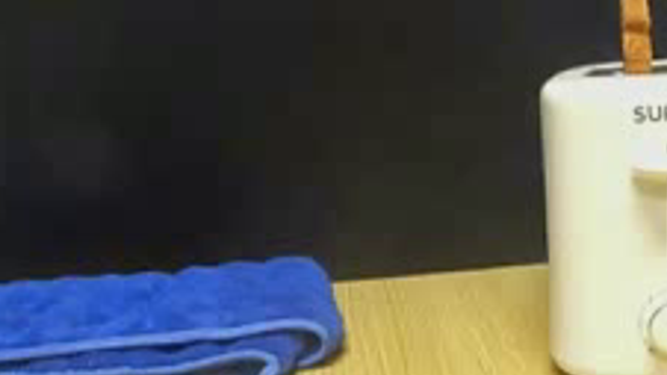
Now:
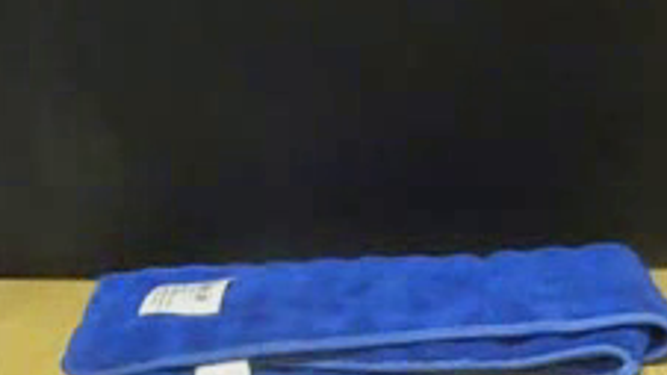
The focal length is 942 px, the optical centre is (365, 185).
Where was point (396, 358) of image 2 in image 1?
[61, 368]
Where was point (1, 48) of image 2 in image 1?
out of view
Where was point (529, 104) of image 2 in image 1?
[201, 124]
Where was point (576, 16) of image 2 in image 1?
[241, 37]
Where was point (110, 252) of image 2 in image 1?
out of view
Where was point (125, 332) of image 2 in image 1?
out of view
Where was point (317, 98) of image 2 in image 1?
[7, 127]
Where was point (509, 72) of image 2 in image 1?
[180, 94]
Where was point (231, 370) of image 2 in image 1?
out of view
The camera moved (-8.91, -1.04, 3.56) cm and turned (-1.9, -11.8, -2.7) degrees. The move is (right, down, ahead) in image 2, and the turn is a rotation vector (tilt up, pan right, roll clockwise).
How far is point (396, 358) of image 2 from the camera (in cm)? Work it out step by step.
Same point in image 1: (61, 368)
Lens distortion: too large to triangulate
Estimated depth: about 51.4 cm
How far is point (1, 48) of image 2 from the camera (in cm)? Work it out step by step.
Same point in image 1: out of view, so can't triangulate
Estimated depth: about 74.3 cm
